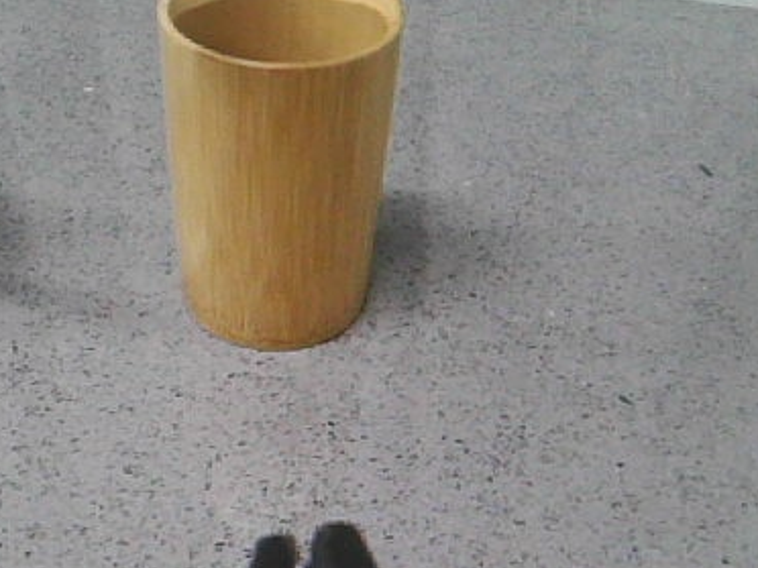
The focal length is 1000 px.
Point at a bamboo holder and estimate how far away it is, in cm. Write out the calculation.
Location: (278, 41)
Endpoints: (172, 152), (386, 152)
Size in pixels = 386 - 172 = 214 px
Actual size ≈ 7.6 cm
Depth = focal length · actual size / size in pixels = 1000 · 7.6 / 214 = 35.5 cm
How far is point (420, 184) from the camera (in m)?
0.489
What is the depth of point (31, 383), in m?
0.384
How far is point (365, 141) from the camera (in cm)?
34.6
